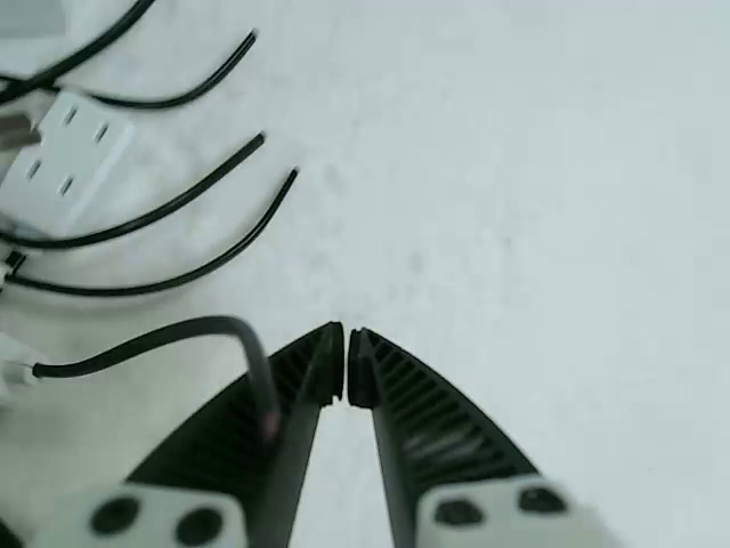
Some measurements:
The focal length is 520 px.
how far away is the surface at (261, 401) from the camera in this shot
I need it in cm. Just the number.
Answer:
10.2
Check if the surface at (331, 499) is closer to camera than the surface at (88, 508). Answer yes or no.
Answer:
no
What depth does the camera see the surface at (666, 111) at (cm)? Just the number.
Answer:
31.2
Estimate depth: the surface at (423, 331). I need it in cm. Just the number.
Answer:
22.1
